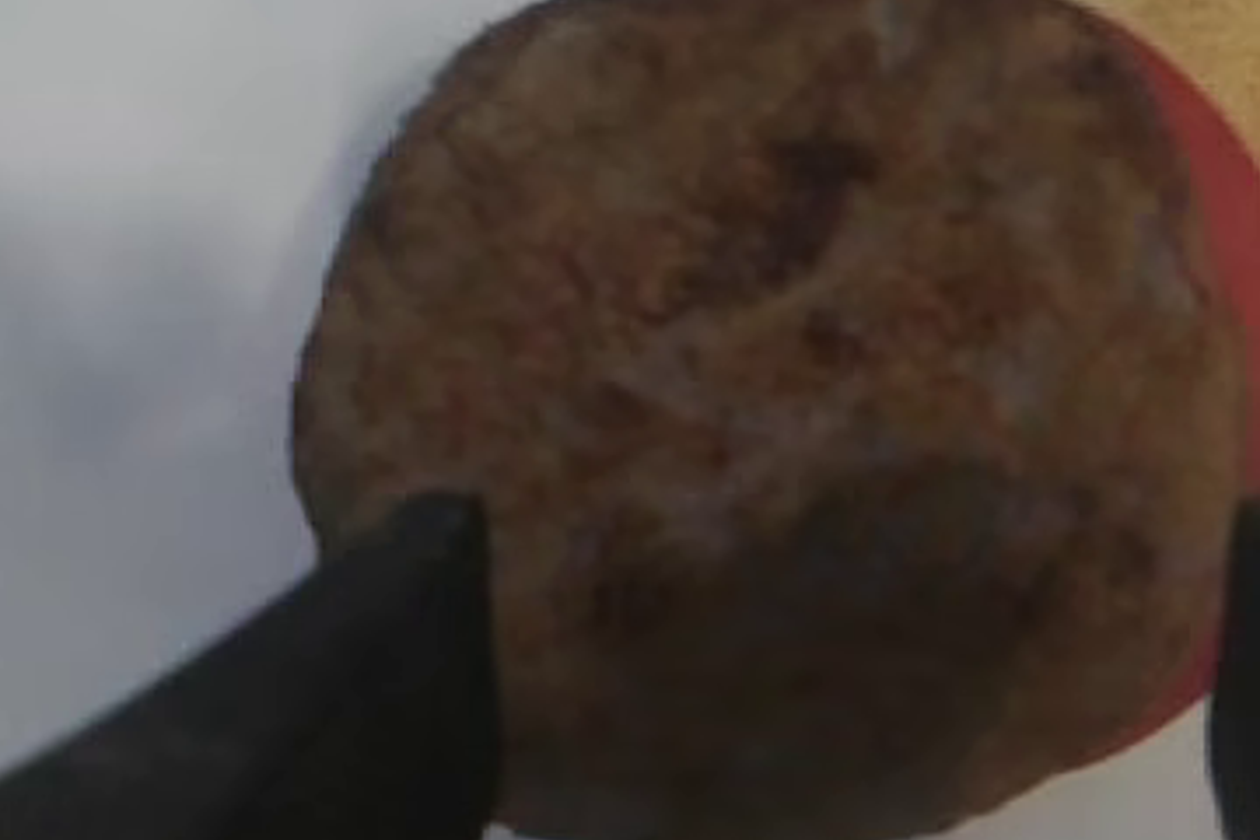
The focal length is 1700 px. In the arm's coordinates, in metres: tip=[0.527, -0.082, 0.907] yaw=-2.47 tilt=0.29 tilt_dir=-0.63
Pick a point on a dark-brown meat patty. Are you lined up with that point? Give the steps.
Dark-brown meat patty: pixel (771, 397)
Where the gripper would land: (885, 508)
Gap right in the image ≈ -0.011 m
Gap up in the image ≈ 0.010 m
Image right, in the arm's axes = (cos(yaw), sin(yaw)) = (cos(-2.47), sin(-2.47)) = (-0.783, -0.622)
Image up, in the arm's axes = (-sin(yaw), cos(yaw)) = (0.622, -0.783)
Move = gap right × image right + gap up × image up = -0.011 × (-0.783, -0.622) + 0.010 × (0.622, -0.783) = (0.015, -0.001) m
Target = tip + move = (0.527, -0.082) + (0.015, -0.001) = (0.542, -0.083) m
Length of the move = √(0.015² + (-0.001)²) = 0.015 m
Lined up (within 0.02 m)? 0.015 < 0.02, so yes
